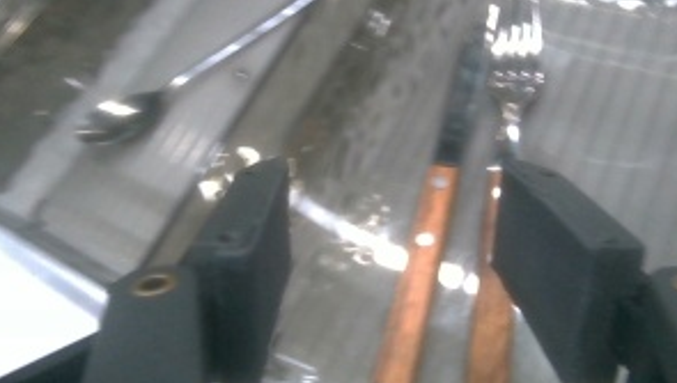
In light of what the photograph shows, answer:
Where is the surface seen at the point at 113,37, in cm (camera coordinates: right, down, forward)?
(-14.6, -10.0, 32.0)

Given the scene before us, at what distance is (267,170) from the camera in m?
0.101

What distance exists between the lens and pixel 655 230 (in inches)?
7.97

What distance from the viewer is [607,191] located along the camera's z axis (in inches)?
8.44

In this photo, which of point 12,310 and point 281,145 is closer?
point 281,145

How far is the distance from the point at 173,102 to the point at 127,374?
268 mm

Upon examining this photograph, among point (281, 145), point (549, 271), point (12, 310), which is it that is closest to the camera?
point (549, 271)

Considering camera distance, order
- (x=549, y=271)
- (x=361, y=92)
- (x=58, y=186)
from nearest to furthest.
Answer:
(x=549, y=271), (x=361, y=92), (x=58, y=186)

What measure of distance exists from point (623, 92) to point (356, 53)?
134 millimetres

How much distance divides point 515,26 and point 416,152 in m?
0.094

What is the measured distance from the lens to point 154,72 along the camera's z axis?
12.41 inches

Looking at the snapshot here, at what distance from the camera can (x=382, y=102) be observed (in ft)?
0.757

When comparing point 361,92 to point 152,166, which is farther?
point 152,166

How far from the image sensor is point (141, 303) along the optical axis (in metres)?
0.065

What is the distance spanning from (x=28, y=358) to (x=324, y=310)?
5.99 inches

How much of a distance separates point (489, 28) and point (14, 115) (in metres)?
0.277

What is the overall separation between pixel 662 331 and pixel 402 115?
0.199m

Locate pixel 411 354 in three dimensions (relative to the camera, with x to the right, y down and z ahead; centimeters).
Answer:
(3.0, 6.5, 20.3)

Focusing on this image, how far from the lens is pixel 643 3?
0.250 meters

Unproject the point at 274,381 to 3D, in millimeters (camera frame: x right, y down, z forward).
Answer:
(-27, 80, 216)

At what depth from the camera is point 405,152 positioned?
0.807ft

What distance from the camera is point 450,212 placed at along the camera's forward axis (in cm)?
22.5

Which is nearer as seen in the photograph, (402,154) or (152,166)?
(402,154)
